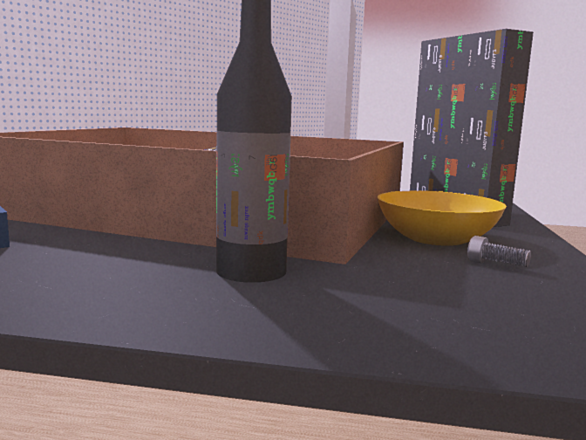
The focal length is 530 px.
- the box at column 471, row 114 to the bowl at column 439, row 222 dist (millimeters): 263
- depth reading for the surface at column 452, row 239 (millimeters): 694
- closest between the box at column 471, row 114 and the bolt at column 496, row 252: bolt
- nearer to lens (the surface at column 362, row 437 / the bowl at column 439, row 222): bowl at column 439, row 222
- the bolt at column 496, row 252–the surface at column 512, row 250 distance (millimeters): 17
